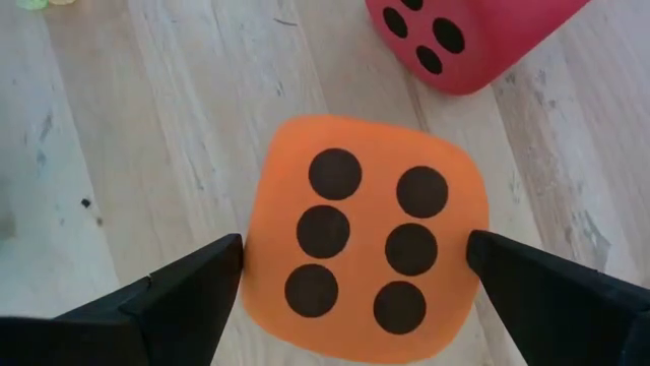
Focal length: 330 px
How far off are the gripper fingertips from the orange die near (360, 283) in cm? The orange die near (360, 283) is 1.4 centimetres away.
